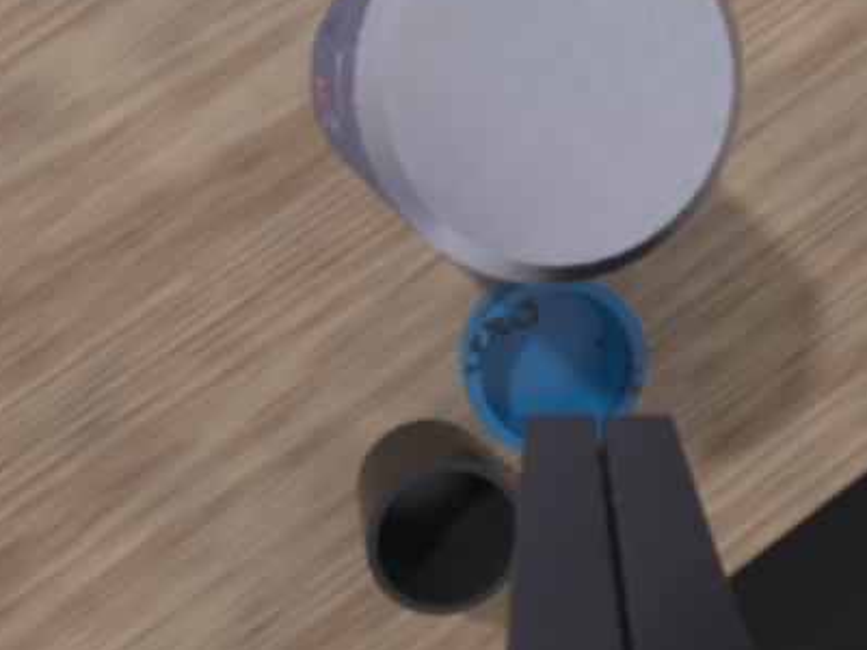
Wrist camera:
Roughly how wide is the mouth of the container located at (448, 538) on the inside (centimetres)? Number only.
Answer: 3.7
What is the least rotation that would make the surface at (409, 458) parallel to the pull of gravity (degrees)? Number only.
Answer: 1
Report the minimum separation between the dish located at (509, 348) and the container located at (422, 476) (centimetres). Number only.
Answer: 0.5
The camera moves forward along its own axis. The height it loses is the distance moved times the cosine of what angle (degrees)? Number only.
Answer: 17
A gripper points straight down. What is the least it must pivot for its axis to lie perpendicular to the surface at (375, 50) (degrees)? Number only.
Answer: 44
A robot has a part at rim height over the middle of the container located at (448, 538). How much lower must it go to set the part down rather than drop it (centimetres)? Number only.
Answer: 3.3
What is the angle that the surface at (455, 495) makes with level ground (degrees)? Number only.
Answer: 0
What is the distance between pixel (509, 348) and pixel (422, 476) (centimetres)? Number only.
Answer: 5.0
